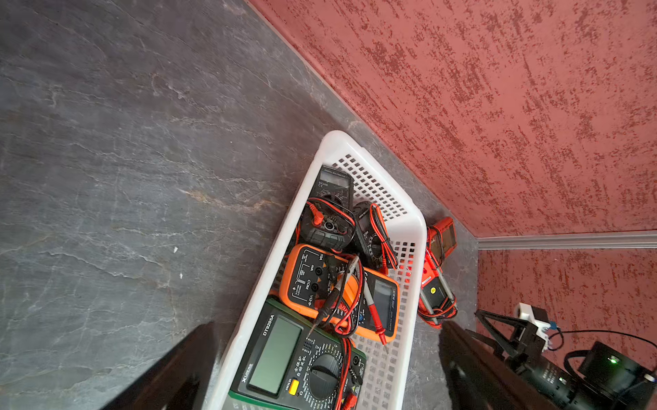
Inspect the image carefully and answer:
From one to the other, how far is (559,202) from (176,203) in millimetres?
842

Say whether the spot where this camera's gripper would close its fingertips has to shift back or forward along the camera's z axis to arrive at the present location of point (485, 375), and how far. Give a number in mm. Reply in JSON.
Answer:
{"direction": "back", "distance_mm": 26}

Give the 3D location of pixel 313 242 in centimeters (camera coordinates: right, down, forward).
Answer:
(-1.6, 4.8, 30.3)

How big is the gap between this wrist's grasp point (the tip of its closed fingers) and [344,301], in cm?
20.0

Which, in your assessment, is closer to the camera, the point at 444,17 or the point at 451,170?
the point at 444,17

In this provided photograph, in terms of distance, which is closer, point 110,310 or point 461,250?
point 110,310

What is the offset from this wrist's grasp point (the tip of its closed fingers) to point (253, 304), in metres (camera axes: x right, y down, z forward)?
(-0.067, 0.037, 0.118)

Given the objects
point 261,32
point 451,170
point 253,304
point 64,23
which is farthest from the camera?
point 451,170

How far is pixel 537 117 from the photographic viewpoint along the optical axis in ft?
1.383

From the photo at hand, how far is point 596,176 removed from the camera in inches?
19.48

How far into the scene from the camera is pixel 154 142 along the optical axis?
0.886 feet

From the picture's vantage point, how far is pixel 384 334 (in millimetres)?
311

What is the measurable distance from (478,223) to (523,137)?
40.4 cm

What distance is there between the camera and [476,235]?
0.871 metres

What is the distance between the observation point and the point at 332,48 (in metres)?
0.429

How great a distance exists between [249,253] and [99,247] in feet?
0.498

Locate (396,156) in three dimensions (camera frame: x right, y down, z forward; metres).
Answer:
(0.176, -0.110, 0.582)

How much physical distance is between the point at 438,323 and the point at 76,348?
1.849ft

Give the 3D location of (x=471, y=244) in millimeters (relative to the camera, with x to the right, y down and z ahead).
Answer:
(506, 135, 804)

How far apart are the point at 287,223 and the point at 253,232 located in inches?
4.02

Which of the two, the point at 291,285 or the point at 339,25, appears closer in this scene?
the point at 291,285

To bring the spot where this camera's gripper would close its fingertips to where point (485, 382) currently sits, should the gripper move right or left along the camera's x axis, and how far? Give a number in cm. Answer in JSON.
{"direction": "right", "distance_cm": 4.8}

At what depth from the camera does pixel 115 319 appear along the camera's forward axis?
22.9cm

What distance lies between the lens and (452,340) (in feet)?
0.286

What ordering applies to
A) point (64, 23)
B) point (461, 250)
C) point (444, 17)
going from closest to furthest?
point (64, 23)
point (444, 17)
point (461, 250)

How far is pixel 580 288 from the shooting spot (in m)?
0.654

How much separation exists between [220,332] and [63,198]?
206 millimetres
